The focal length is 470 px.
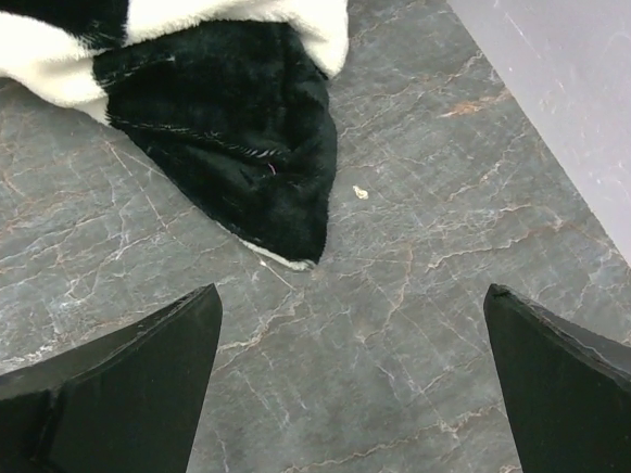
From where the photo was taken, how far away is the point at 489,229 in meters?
0.267

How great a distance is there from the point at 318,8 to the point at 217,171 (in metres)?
0.111

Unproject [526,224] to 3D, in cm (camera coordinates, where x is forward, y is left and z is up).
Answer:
(27.4, -12.8, 0.8)

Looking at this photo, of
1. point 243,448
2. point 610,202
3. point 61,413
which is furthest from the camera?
point 610,202

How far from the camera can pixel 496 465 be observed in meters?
0.199

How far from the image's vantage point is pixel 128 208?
0.236 m

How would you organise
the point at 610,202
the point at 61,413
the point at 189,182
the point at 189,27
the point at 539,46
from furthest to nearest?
1. the point at 539,46
2. the point at 610,202
3. the point at 189,182
4. the point at 189,27
5. the point at 61,413

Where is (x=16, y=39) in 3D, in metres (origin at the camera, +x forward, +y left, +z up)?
(0.199, 0.119, 0.079)

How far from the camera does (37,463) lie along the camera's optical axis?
0.068 metres

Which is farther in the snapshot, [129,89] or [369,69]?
[369,69]

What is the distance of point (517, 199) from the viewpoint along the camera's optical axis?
0.284 m

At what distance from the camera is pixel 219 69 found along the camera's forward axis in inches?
8.77

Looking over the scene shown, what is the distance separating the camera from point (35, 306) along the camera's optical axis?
0.674 ft

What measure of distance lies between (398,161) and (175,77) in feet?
0.435

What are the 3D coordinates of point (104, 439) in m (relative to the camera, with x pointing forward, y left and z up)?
(0.084, 0.037, -0.036)

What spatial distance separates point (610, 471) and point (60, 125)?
0.898ft

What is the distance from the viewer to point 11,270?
8.33 inches

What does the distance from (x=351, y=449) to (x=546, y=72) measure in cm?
30.6

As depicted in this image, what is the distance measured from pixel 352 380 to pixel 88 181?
0.160 meters

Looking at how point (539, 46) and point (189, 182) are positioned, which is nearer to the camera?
point (189, 182)

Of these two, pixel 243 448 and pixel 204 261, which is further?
pixel 204 261

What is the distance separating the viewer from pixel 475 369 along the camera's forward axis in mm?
221
